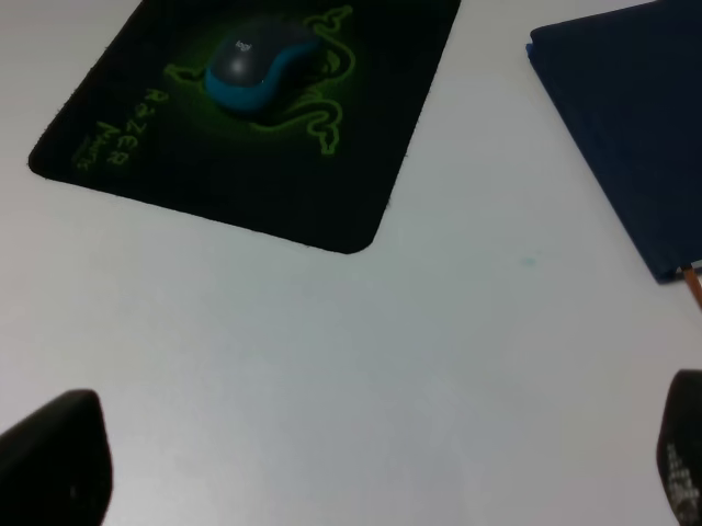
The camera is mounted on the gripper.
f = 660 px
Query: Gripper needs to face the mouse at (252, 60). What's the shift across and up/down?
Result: left 7.1 centimetres / up 2.7 centimetres
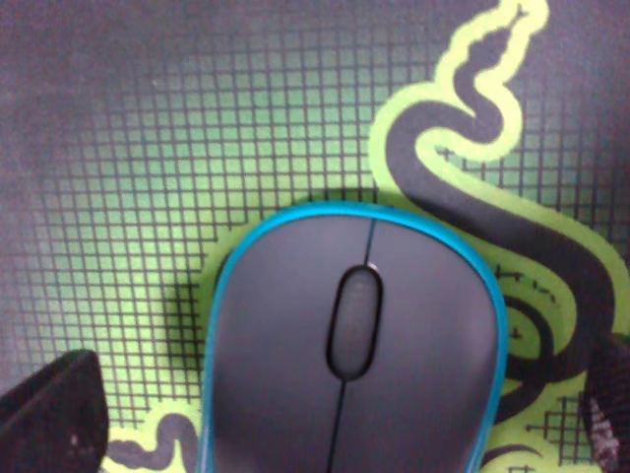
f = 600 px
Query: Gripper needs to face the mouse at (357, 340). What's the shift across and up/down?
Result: right 0.3 centimetres / up 1.8 centimetres
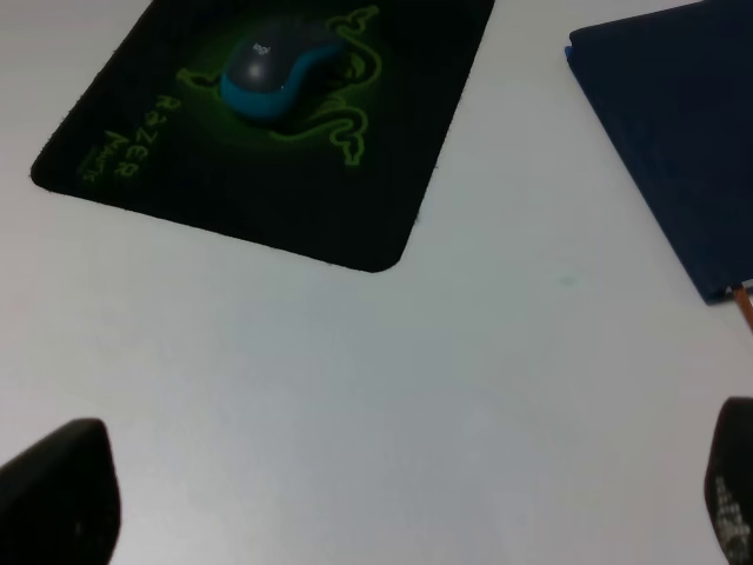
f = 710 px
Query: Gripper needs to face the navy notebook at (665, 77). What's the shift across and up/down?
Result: right 17.9 centimetres / up 1.9 centimetres
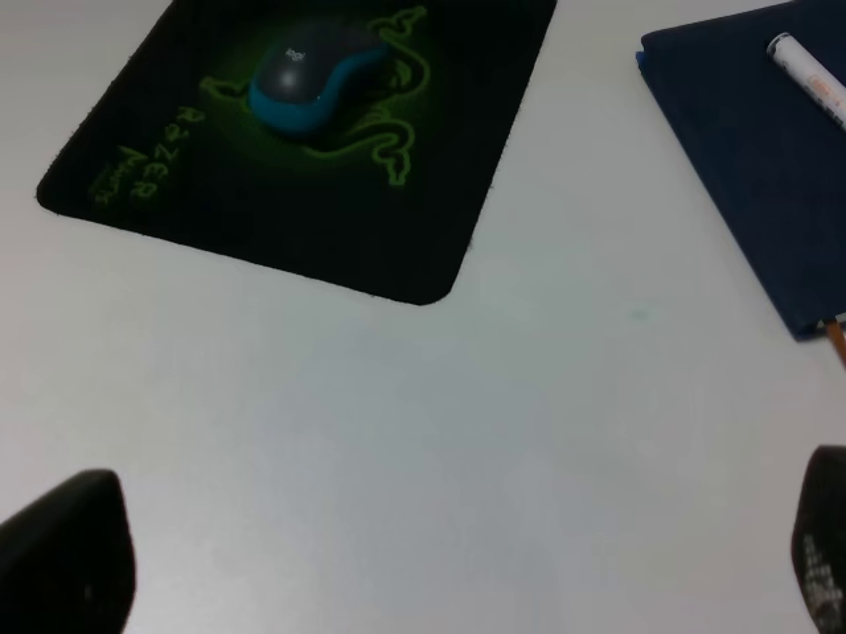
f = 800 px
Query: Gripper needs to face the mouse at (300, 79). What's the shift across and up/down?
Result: left 7.3 centimetres / up 2.4 centimetres
